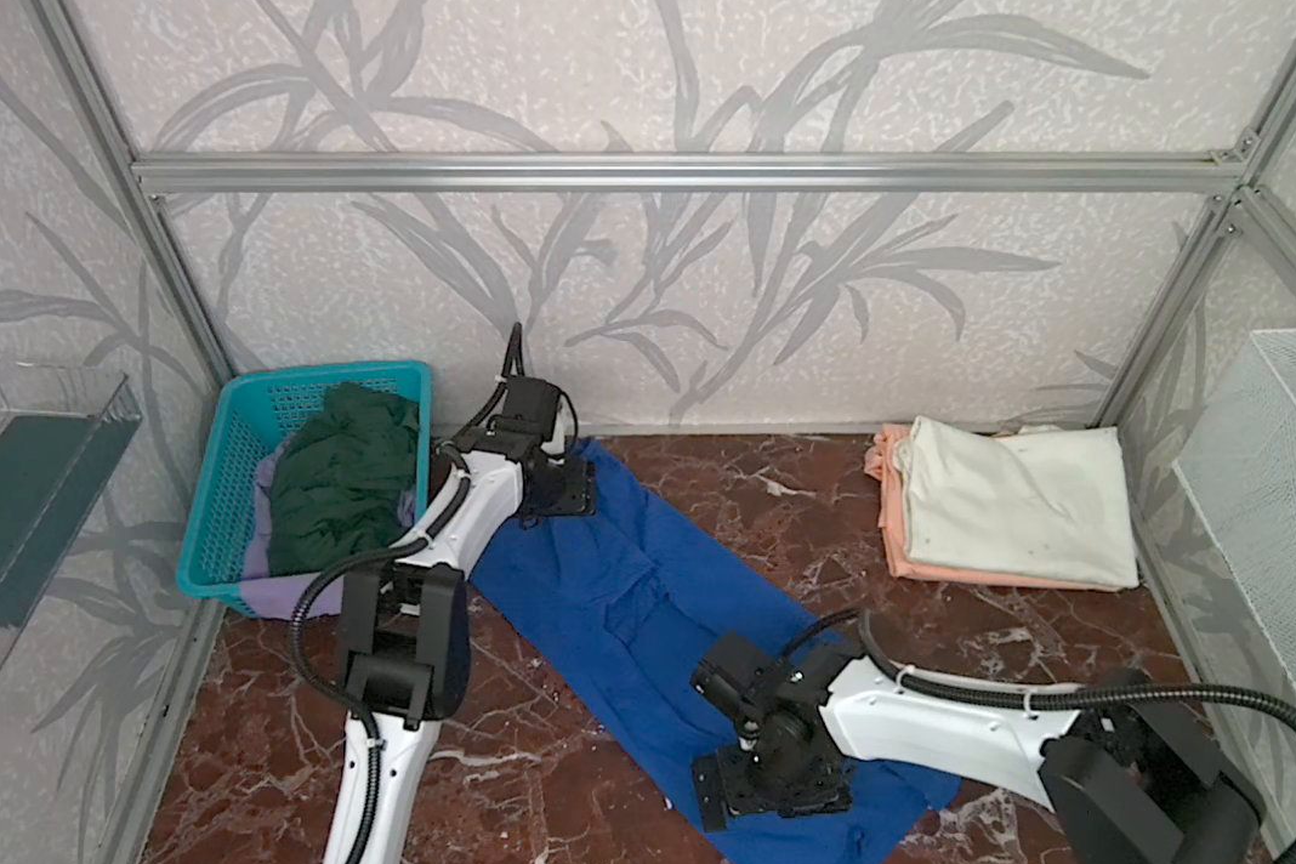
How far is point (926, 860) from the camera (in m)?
0.869
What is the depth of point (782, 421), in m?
1.288
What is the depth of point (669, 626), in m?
1.032
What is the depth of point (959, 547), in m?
1.065
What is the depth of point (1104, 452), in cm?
112.8
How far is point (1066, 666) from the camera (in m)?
1.011
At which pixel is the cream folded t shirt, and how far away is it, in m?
(1041, 506), 1.099 m
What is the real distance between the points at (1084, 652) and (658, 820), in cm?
53.2
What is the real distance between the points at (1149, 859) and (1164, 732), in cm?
7.1
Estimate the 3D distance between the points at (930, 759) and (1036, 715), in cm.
9.4
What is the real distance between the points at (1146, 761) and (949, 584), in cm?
55.3
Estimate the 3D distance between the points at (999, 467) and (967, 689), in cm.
66.1
